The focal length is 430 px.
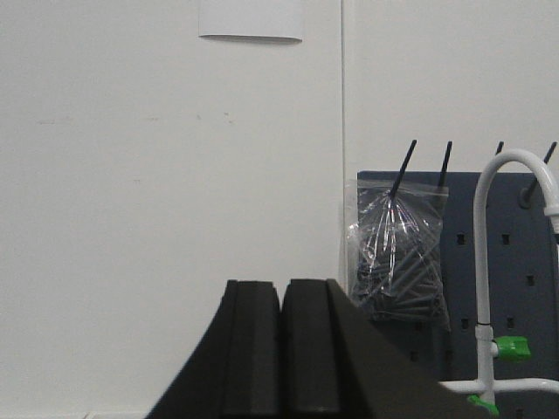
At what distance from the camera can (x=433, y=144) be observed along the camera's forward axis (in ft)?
2.885

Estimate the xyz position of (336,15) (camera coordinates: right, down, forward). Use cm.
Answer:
(12.2, -37.2, 88.5)

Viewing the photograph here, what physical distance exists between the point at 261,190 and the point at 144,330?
337mm

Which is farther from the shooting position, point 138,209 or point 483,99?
point 483,99

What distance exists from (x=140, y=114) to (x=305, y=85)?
1.074 ft

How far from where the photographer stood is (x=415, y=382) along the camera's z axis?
71 mm

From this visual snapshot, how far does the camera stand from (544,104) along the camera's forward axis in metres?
0.911

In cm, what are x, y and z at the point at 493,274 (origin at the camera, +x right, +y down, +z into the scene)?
(42.1, 15.1, 84.1)

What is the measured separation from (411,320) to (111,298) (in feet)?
1.784

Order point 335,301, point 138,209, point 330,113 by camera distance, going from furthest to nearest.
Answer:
point 330,113
point 138,209
point 335,301

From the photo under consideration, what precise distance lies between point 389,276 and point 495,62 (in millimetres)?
518

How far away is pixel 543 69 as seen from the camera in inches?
36.12

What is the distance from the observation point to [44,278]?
0.785 m

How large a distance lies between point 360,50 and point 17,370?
2.896 feet

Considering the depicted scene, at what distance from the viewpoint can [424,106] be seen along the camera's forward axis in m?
0.885

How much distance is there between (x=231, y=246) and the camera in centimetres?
82.5

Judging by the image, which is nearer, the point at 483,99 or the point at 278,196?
the point at 278,196

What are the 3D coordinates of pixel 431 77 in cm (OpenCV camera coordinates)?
(31.7, -24.7, 89.2)

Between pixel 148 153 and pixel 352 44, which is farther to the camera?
pixel 352 44

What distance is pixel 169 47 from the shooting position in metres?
0.842

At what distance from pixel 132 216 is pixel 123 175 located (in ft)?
0.261

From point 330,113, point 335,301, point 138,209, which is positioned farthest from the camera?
point 330,113

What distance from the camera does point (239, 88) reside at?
85.2 cm
